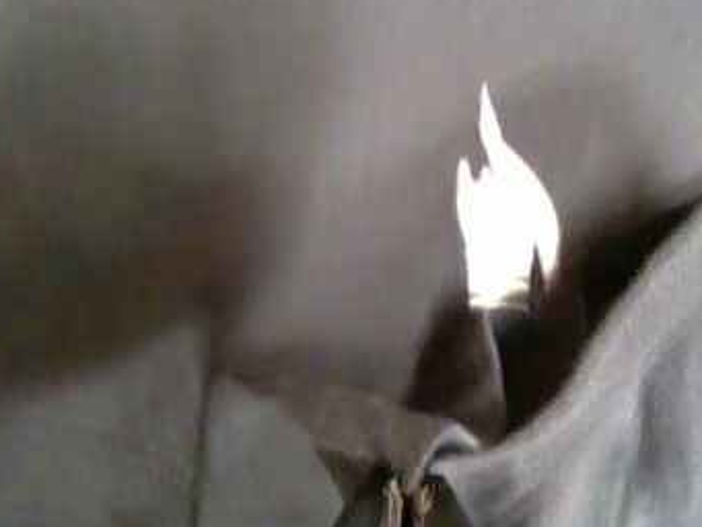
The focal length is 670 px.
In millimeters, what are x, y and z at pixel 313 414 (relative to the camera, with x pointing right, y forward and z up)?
(-7, 136, -30)

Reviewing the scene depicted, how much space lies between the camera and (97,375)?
128 millimetres

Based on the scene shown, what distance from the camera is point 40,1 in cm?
11.7

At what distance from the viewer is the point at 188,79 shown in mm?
123

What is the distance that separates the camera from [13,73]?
0.386ft

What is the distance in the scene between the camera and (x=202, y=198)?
126 millimetres

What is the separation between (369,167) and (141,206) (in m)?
0.04

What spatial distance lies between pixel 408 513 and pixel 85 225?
3.07 inches

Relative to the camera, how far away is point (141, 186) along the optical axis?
0.406 ft

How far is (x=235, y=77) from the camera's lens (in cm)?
12.5

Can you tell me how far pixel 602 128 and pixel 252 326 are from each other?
8.6cm

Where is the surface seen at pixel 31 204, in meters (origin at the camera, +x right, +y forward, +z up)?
(-0.055, 0.121, 0.010)

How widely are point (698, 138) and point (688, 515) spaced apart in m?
0.09

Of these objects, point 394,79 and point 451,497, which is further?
point 394,79

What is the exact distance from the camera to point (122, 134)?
0.12m

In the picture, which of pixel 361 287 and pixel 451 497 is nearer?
pixel 451 497

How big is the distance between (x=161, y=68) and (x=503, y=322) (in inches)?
3.30

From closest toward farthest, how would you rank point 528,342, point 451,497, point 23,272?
point 451,497 → point 23,272 → point 528,342

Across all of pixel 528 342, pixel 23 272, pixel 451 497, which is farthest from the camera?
pixel 528 342

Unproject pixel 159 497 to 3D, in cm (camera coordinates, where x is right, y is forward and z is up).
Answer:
(-3.7, 13.4, -4.6)

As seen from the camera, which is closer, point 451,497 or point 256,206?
point 451,497

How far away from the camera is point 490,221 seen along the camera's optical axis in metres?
0.14
